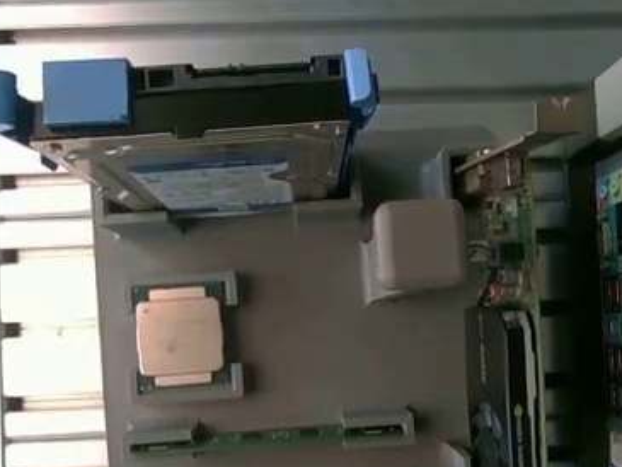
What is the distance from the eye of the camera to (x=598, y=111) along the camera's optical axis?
31.6 cm

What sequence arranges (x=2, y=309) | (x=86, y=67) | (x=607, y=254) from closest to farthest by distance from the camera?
(x=86, y=67)
(x=607, y=254)
(x=2, y=309)

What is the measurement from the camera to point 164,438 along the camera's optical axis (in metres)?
0.323

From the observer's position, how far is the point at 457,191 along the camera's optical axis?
33.5 centimetres

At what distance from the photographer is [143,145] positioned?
0.731ft

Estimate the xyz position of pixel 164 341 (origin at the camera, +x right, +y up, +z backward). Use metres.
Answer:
(-0.074, -0.055, -0.338)

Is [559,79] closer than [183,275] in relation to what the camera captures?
No

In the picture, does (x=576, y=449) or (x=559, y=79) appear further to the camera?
(x=559, y=79)

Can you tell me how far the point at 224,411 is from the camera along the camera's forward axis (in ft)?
1.138

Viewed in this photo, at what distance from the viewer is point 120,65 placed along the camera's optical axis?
0.702 ft

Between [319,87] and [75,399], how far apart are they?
0.233m

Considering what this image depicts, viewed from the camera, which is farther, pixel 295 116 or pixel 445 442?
pixel 445 442

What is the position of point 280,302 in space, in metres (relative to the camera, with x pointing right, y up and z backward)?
(-0.016, -0.037, -0.355)

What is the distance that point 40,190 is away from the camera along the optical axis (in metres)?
0.371

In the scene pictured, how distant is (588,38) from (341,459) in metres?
0.269

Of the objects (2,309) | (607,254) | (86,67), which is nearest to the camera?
(86,67)

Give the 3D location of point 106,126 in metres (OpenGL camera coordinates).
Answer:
(-0.063, 0.033, -0.213)

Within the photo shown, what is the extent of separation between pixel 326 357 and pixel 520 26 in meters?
0.213

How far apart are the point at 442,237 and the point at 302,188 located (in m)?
0.097

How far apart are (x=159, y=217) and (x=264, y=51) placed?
0.388 ft

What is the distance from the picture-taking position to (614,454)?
33.0cm

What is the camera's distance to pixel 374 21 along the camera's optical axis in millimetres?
384

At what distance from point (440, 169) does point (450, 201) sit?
0.109 meters
